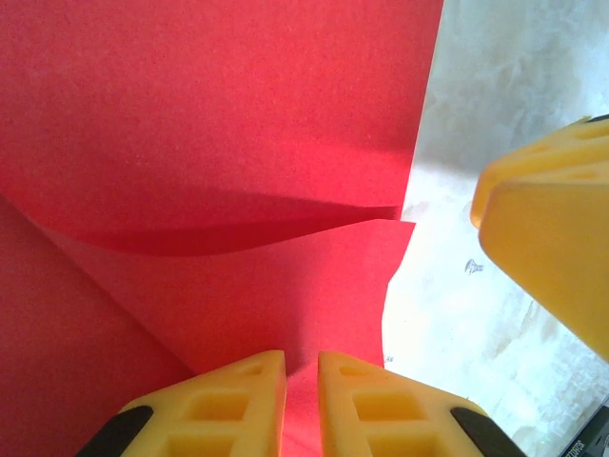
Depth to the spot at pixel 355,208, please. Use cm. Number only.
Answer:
10
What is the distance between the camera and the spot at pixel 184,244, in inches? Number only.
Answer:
3
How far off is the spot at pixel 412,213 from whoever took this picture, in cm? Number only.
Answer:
11
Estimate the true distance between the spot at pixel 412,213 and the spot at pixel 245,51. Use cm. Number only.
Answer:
7
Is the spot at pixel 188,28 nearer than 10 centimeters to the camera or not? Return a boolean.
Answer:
true
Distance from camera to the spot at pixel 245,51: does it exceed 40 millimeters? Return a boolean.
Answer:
true
